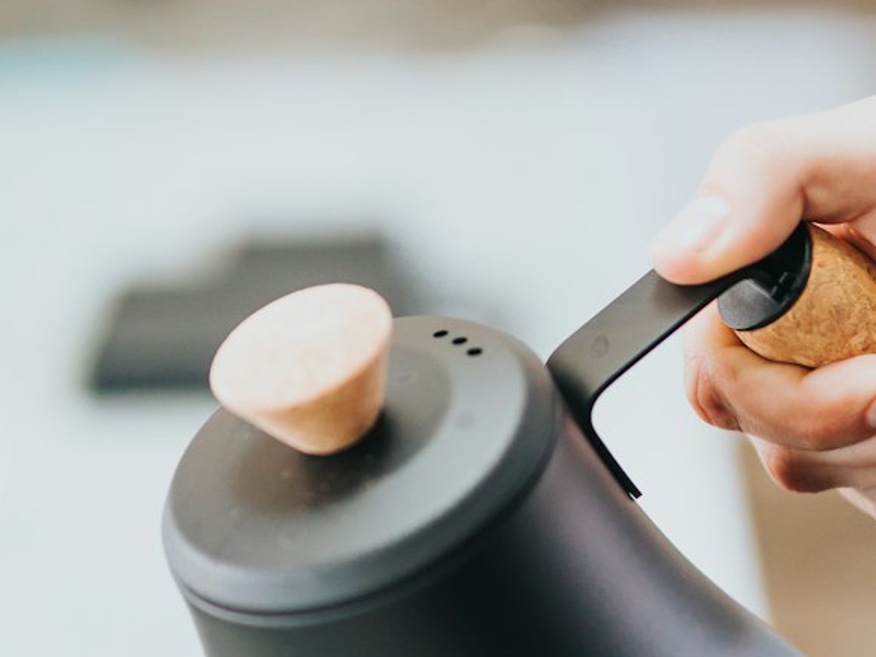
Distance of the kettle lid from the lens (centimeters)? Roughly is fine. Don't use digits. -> Sixty-one centimetres
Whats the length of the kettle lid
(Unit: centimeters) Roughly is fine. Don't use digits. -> Nine centimetres
